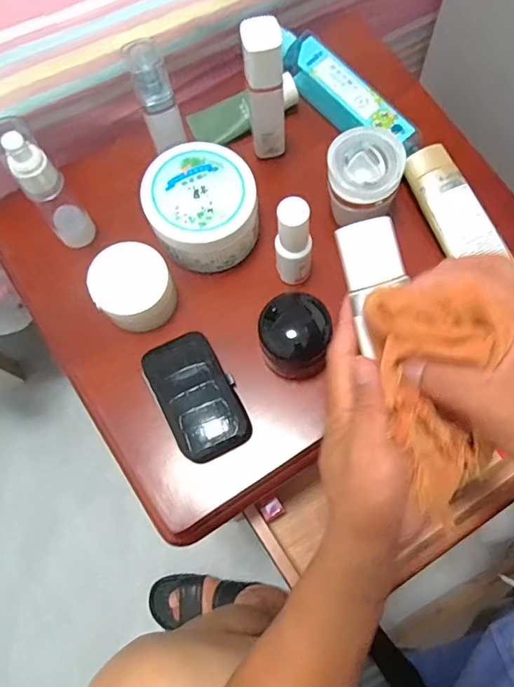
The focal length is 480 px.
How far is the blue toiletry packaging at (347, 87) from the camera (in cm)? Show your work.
Endpoints: (281, 32), (414, 152)
Actual size ~ 17.5 cm
Size in the image = sqrt((414 - 281)**2 + (152 - 32)**2) = 179 px
Distance from the camera = focal length * actual size / size in the image = 480 * 17.5 / 179 = 46.9 cm
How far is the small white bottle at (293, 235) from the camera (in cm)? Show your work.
Endpoints: (293, 196), (293, 285)
Actual size ~ 7.6 cm
Size in the image = 285 - 196 = 89 px
Distance from the camera = focal length * actual size / size in the image = 480 * 7.6 / 89 = 41.0 cm
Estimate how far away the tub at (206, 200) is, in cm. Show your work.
Endpoints: (198, 141), (198, 273)
Actual size ~ 11.9 cm
Size in the image = 273 - 141 = 132 px
Distance from the camera = focal length * actual size / size in the image = 480 * 11.9 / 132 = 43.3 cm
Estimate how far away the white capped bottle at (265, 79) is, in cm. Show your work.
Endpoints: (258, 16), (274, 157)
Actual size ~ 12.3 cm
Size in the image = sqrt((274 - 258)**2 + (157 - 16)**2) = 142 px
Distance from the camera = focal length * actual size / size in the image = 480 * 12.3 / 142 = 41.6 cm
